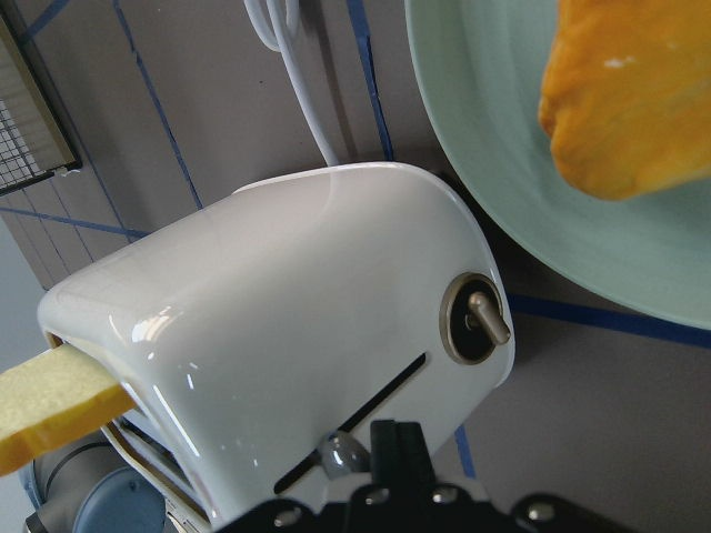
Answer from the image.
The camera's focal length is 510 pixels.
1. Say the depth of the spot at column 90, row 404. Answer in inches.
That's 7.8 in.
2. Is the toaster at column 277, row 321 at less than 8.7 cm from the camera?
no
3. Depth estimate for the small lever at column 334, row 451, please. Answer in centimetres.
Its depth is about 16.2 cm.
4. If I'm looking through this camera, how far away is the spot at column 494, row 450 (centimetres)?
Estimated at 32.7 cm.
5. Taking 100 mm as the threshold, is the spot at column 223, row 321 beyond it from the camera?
yes
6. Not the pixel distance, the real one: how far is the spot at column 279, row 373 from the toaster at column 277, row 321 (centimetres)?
Best guess: 1.7 cm.
